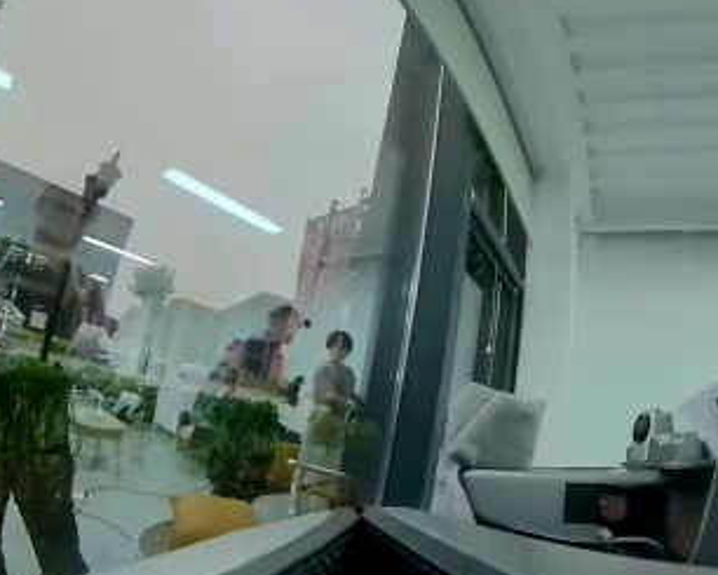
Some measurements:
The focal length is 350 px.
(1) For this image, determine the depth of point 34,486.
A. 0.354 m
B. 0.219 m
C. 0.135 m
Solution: A
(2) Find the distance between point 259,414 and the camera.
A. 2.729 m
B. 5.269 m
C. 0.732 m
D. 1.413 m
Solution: C
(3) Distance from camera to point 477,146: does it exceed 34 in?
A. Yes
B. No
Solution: A
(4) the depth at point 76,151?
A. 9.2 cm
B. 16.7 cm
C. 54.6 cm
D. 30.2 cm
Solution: C
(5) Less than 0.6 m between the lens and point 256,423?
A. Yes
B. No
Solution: B
